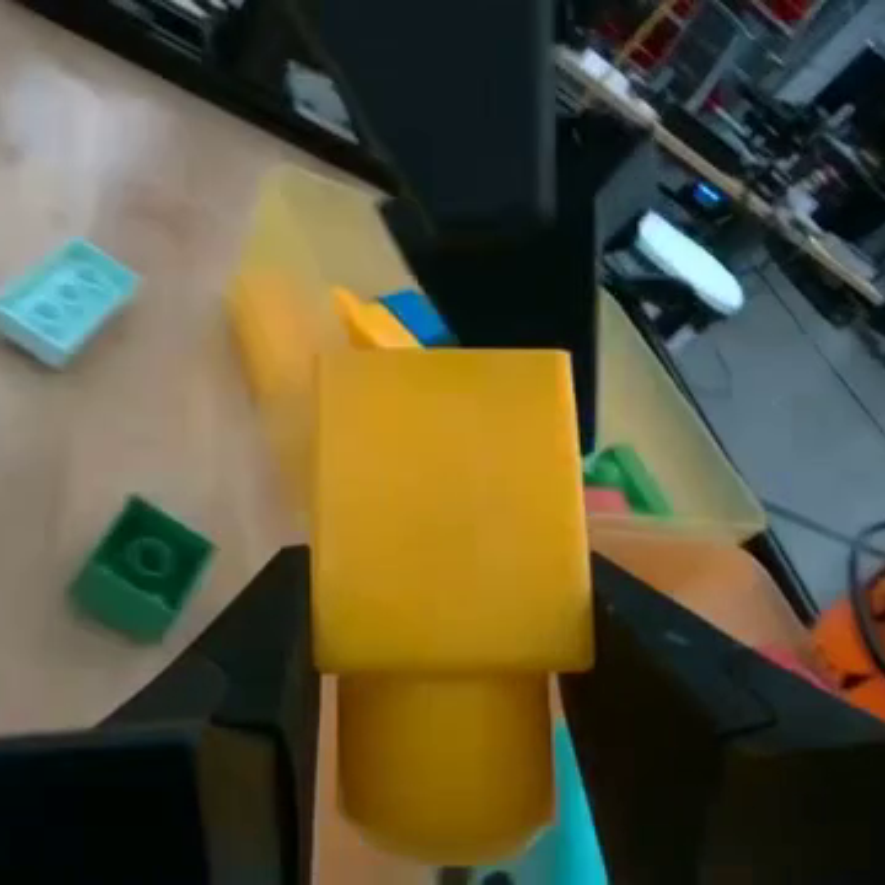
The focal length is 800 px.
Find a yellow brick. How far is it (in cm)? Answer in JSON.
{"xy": [448, 542], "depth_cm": 8.8}
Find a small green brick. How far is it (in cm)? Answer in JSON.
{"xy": [138, 581], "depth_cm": 23.3}
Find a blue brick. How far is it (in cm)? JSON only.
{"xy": [55, 306], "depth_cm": 29.1}
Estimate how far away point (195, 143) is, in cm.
45.5
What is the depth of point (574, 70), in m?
1.996
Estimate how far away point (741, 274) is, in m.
2.685
